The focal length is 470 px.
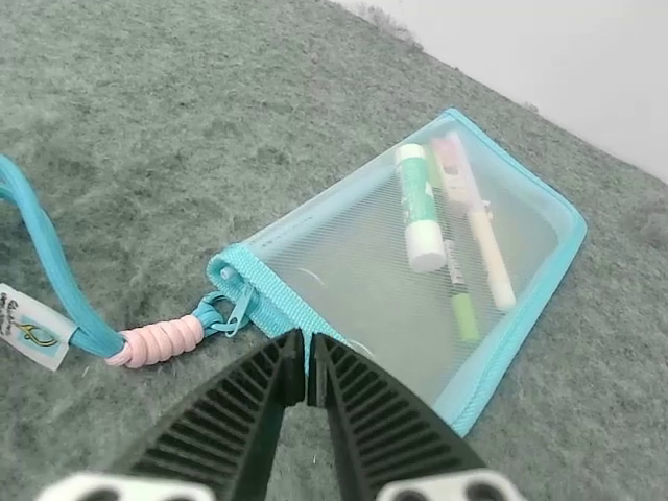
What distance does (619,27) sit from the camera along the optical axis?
403 millimetres

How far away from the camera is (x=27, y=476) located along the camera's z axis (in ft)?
0.546

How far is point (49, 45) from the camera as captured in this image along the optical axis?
29.8cm

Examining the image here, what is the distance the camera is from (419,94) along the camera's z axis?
1.298 feet

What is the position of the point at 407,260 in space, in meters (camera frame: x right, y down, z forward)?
(0.039, 0.006, 0.291)

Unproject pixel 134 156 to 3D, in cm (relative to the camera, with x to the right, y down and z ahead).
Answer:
(-12.0, -5.4, 27.0)

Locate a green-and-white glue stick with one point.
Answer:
(418, 209)

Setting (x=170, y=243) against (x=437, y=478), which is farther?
(x=170, y=243)

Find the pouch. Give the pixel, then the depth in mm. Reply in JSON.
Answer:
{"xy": [344, 271], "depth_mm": 271}

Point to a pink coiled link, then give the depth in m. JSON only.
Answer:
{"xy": [158, 340], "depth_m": 0.202}

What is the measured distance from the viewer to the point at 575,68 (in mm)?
438

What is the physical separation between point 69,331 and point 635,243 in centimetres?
38.4

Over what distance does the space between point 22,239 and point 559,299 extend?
12.06 inches

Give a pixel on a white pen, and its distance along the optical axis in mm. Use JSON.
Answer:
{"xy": [490, 256], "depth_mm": 314}

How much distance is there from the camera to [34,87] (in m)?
0.275

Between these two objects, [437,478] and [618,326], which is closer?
[437,478]

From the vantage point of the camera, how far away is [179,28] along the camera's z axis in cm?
34.6

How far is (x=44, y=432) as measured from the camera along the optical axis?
7.04 inches

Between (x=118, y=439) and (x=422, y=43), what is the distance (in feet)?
1.422

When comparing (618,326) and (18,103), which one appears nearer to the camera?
(18,103)

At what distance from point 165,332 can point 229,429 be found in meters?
0.127

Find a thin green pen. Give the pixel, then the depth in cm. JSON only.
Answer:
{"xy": [459, 307], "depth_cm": 28.1}

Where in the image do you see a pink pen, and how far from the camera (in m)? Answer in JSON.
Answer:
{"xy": [454, 168], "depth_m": 0.359}
